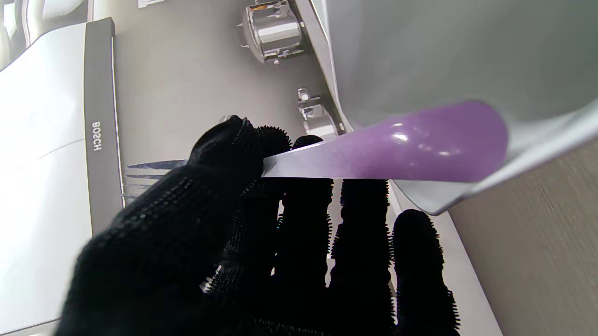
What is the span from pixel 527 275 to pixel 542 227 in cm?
5.9

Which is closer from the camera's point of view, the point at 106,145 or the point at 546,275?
the point at 546,275

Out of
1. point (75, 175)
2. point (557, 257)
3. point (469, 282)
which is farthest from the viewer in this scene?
point (75, 175)

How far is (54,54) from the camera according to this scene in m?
0.466

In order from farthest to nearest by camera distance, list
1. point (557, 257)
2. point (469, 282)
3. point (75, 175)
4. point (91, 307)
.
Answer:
point (75, 175) > point (469, 282) > point (557, 257) > point (91, 307)

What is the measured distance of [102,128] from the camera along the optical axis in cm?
40.1

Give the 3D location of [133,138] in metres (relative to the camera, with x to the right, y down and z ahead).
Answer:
(-0.249, -0.062, 0.399)

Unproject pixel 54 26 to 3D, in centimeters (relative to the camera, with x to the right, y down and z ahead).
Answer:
(-46.9, -29.9, 49.3)

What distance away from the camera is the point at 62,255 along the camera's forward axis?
0.364 meters

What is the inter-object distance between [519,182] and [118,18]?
64.9cm

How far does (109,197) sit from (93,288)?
0.398 metres

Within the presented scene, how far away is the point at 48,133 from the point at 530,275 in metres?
0.650

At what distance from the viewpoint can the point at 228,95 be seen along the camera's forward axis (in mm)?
410

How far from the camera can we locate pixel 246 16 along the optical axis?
0.453 m

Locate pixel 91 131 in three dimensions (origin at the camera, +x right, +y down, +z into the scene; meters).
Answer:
(-0.317, -0.073, 0.400)

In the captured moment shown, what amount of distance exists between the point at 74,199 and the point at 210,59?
0.991ft

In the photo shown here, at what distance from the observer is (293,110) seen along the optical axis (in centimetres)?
39.5

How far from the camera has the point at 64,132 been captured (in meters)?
0.408

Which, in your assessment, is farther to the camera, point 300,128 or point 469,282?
point 300,128

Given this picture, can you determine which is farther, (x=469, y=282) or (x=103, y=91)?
(x=103, y=91)

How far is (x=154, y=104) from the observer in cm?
41.3

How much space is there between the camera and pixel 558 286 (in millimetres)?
176

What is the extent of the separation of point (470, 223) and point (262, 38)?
0.411 metres
